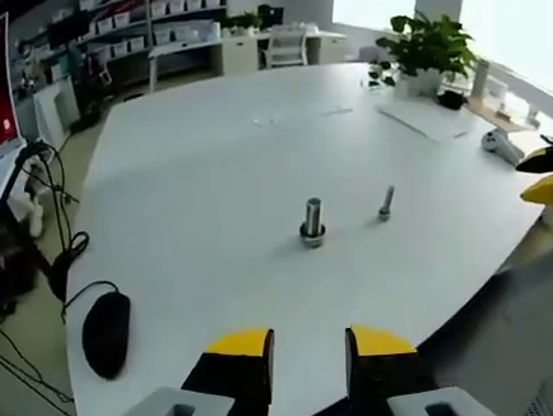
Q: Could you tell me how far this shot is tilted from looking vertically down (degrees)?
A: 48
